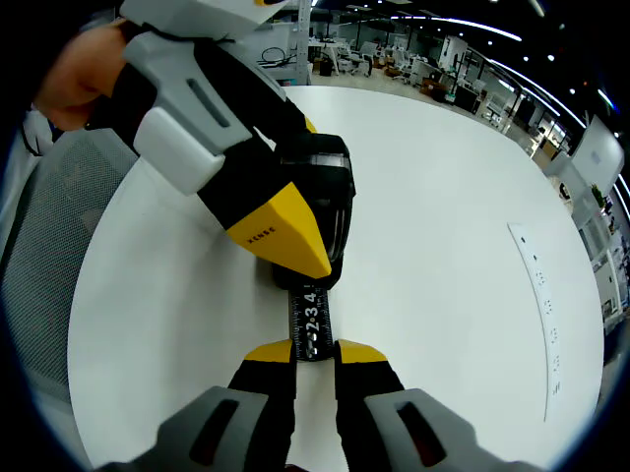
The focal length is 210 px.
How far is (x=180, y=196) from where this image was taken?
0.187m

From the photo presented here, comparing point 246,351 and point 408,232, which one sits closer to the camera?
point 246,351

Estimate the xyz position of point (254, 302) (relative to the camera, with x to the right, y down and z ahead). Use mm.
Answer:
(-45, 41, 135)

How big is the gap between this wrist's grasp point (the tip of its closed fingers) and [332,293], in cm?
3.2

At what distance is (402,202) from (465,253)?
0.083 meters

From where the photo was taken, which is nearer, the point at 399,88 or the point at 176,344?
the point at 176,344

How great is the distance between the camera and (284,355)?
8.5 centimetres

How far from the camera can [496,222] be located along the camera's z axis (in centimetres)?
19.7

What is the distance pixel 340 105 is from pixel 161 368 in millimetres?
450

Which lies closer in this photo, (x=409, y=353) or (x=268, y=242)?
(x=268, y=242)

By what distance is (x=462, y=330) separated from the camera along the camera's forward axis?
0.128 meters

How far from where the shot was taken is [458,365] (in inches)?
4.43

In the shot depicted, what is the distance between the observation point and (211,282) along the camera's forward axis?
14.0 cm

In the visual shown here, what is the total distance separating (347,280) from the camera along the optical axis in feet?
0.487

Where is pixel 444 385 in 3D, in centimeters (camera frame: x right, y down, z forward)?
(9.2, 10.5, 10.5)

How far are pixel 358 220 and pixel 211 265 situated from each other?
5.07 inches

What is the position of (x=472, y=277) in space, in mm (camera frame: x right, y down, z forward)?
(142, 32, 154)

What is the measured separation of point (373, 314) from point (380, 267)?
37mm

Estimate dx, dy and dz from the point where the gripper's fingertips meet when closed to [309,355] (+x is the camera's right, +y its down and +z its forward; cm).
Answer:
(-0.9, 0.2, -2.1)

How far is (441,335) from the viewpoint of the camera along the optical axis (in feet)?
0.415

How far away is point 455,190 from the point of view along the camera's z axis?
0.219 m

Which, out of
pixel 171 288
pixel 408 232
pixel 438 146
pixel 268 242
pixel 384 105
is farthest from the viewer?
pixel 384 105

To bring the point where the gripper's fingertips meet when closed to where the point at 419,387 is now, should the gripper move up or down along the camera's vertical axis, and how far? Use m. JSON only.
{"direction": "down", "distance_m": 0.039}

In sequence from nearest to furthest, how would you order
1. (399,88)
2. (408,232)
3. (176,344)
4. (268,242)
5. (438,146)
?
(268,242) < (176,344) < (408,232) < (438,146) < (399,88)

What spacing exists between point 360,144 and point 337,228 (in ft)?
0.673

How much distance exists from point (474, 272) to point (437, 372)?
0.101 meters

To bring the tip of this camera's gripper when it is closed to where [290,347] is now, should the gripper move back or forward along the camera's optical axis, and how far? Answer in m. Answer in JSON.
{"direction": "back", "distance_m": 0.031}
